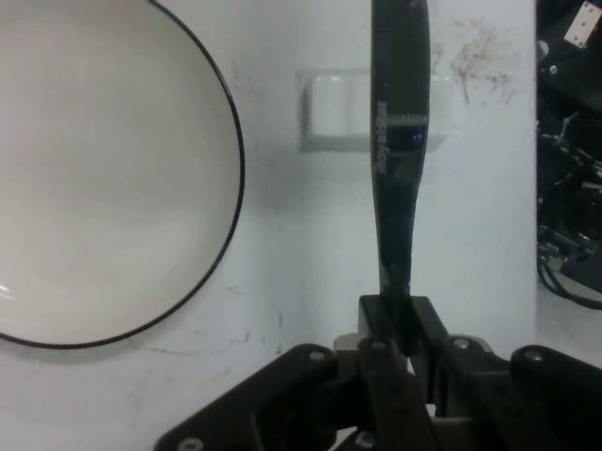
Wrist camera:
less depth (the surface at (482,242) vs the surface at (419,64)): the surface at (419,64)
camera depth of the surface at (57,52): 29.0 cm
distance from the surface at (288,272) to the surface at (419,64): 16.7 cm
